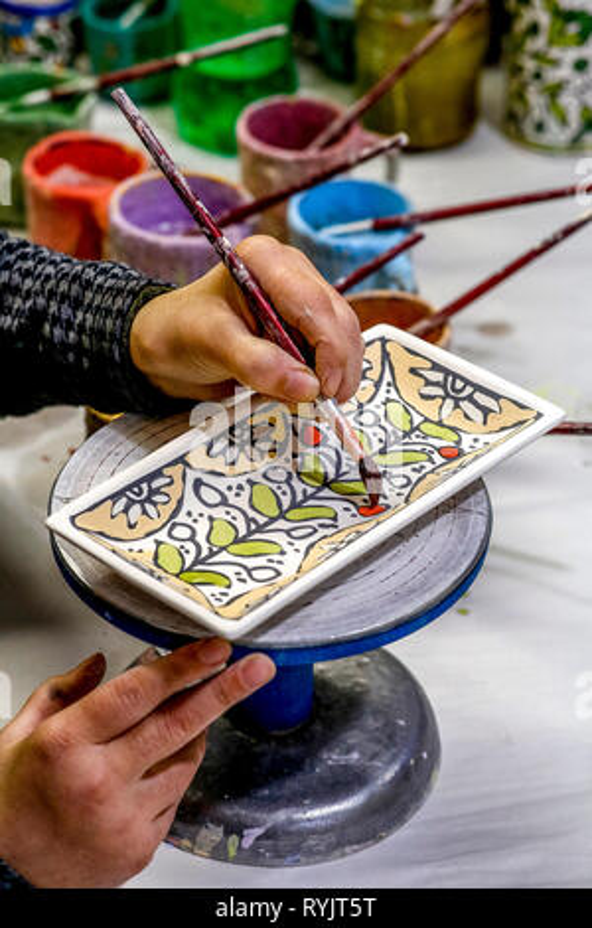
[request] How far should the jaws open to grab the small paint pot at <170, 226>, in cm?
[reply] roughly 8.0 cm
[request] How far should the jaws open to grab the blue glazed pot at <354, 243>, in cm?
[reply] roughly 8.0 cm
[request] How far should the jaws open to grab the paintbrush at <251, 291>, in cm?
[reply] roughly 0.7 cm
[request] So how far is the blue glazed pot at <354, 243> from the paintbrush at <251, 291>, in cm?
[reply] roughly 24.8 cm
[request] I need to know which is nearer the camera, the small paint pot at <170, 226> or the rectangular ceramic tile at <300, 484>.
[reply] the rectangular ceramic tile
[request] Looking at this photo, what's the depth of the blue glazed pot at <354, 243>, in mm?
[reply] roughly 984 mm
